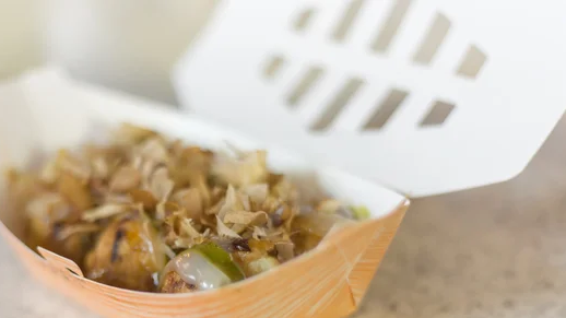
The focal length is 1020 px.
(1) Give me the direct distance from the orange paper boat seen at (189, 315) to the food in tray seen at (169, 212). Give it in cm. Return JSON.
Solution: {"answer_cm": 6.9}
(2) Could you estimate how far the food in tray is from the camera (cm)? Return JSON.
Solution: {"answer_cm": 39.2}
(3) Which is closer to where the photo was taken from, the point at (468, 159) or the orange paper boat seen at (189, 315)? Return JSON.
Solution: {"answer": "orange paper boat seen at (189, 315)"}
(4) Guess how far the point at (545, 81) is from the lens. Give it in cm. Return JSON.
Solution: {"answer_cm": 36.8}
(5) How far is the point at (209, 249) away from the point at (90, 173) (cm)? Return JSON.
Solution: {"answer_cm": 9.5}
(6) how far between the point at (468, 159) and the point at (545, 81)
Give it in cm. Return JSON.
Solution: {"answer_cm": 4.1}
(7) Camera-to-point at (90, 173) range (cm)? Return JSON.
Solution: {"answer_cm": 42.9}
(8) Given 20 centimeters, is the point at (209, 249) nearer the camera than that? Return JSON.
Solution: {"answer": false}
